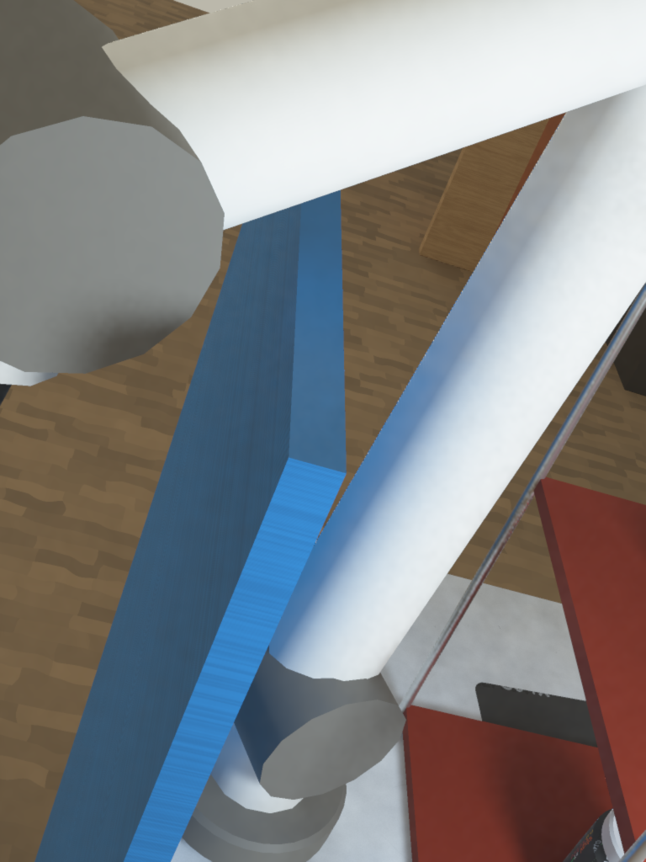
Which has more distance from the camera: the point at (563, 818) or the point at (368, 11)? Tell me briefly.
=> The point at (563, 818).
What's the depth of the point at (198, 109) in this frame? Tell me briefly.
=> Close to 0.385 metres.
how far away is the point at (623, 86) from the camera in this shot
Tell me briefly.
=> The point at (623, 86) sits about 0.462 metres away.
